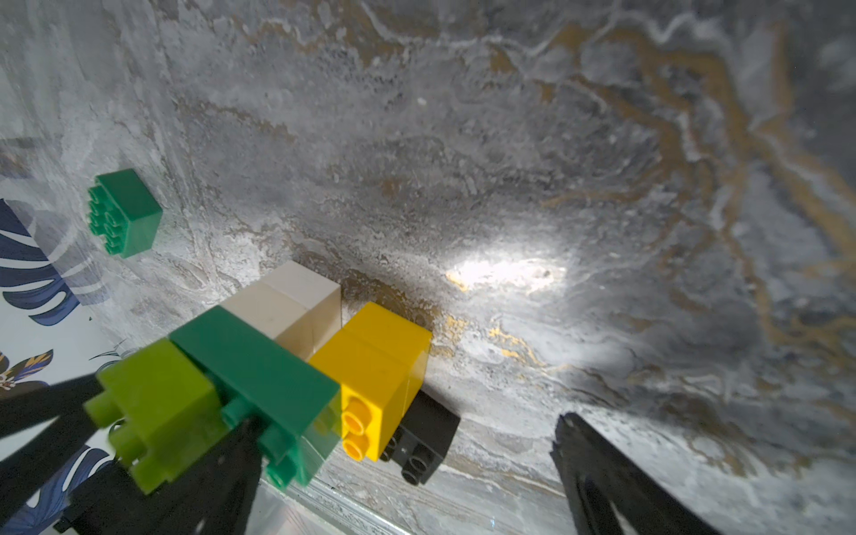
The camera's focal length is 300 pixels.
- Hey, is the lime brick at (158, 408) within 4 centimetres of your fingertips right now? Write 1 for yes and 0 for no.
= 0
